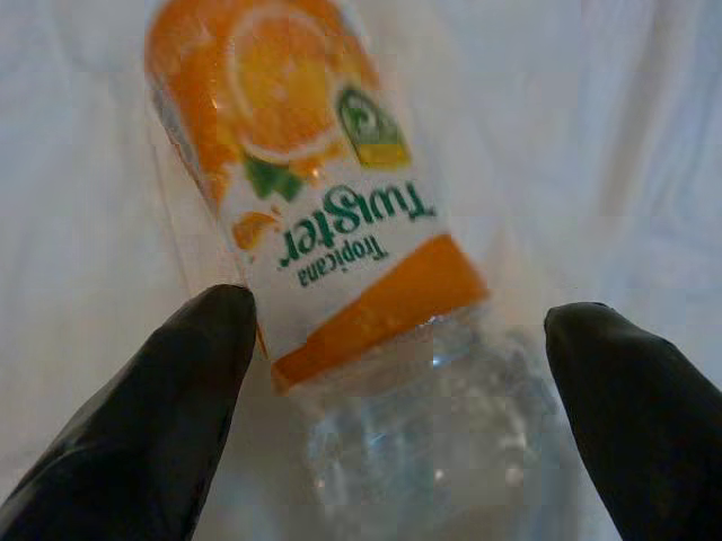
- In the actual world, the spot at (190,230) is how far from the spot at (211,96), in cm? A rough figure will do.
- About 5 centimetres.
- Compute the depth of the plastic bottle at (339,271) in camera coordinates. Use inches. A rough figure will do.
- About 4 inches.
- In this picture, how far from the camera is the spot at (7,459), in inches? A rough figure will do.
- About 5 inches.
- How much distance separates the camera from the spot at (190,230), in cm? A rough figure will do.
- About 14 centimetres.
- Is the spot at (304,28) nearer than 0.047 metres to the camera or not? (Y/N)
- N.
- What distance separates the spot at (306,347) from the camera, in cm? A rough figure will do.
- About 10 centimetres.
